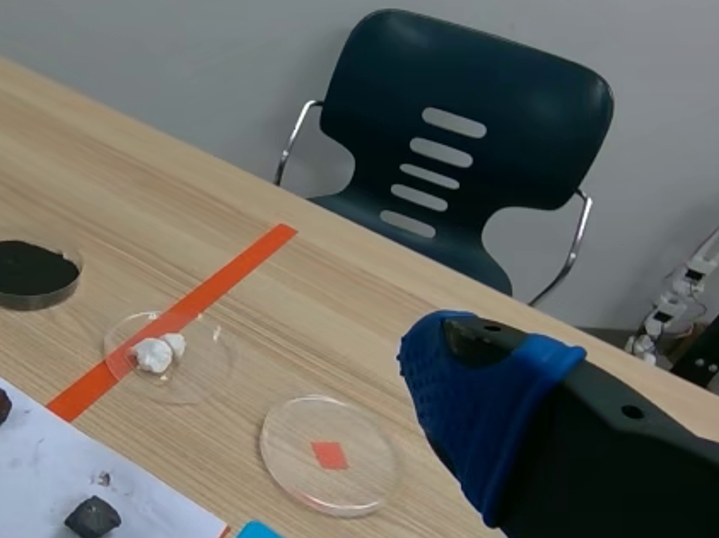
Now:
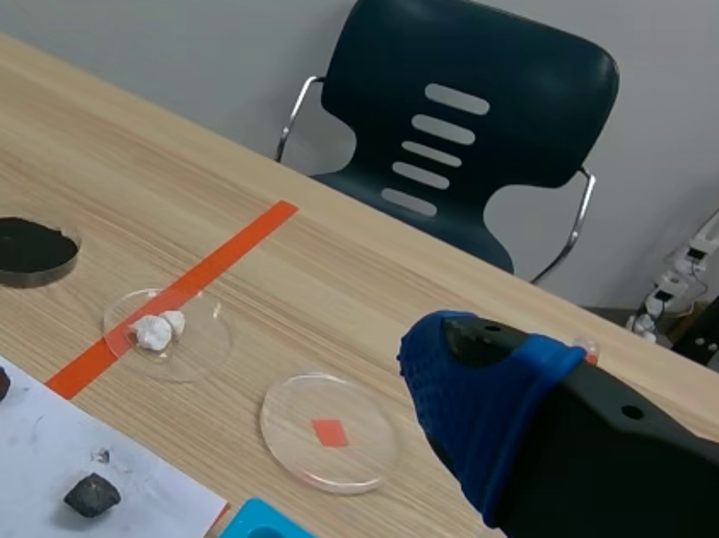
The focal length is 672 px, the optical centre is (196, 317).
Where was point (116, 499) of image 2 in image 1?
[117, 522]
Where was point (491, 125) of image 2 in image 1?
[487, 148]
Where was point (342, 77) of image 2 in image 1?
[340, 101]
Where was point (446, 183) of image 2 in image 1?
[444, 205]
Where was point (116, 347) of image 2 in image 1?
[117, 370]
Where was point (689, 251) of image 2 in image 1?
[686, 273]
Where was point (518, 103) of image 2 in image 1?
[514, 127]
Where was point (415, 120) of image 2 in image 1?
[413, 143]
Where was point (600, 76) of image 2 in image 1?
[595, 101]
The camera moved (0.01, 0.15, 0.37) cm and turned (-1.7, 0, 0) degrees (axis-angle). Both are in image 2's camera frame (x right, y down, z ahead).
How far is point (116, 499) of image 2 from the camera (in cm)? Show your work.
In image 1: (117, 522)
Lens distortion: small
Without the rotation = (117, 522) rotated by (1.7, 0, 0) degrees = (118, 500)
Shift in x = 118 - 116 = 2 px, too small to triangulate
Depth by eye ≈ 34.8 cm
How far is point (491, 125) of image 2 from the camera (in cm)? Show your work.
In image 1: (487, 148)
Lens distortion: small
Without the rotation = (487, 148) rotated by (1.7, 0, 0) degrees = (489, 127)
Shift in x = 489 - 491 = -2 px, too small to triangulate
Depth by eye ≈ 113.5 cm
